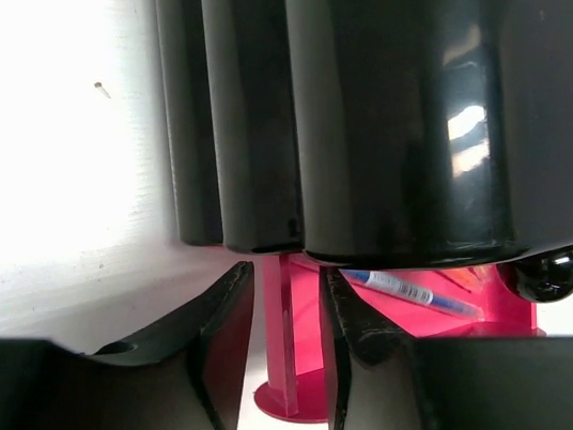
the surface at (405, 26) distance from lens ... 8.8 cm
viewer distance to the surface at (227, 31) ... 14.3 cm
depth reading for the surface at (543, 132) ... 9.5 cm
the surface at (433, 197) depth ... 8.8 cm
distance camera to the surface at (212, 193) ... 19.1 cm
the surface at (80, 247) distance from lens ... 21.4 cm
